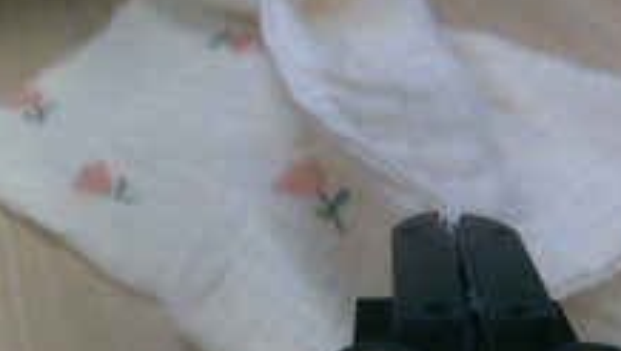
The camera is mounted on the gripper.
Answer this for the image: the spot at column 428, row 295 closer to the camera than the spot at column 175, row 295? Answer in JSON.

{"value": true}

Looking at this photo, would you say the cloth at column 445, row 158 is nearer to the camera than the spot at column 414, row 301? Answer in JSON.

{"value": false}

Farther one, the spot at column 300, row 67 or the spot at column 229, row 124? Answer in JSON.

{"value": "spot at column 229, row 124"}

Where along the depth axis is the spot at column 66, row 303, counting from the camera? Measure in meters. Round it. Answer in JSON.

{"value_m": 0.20}

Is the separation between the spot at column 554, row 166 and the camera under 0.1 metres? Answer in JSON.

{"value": false}

